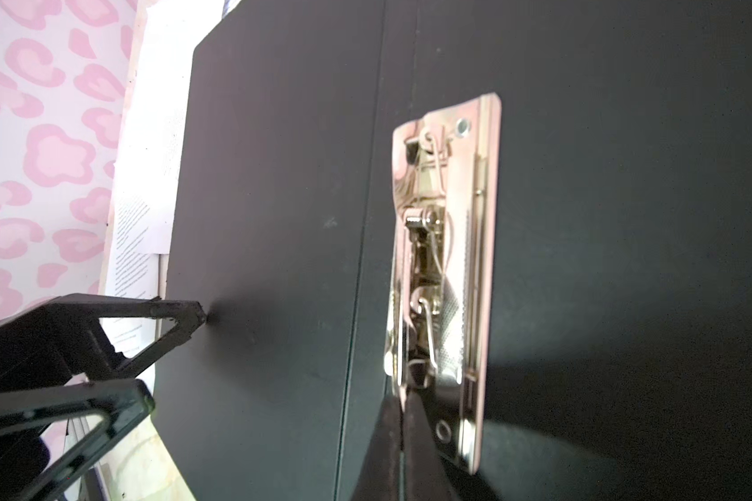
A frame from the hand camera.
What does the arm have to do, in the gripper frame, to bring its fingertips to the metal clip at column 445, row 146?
right by 1.6 centimetres / up by 6.9 centimetres / forward by 3.8 centimetres
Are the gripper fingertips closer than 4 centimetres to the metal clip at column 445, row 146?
no
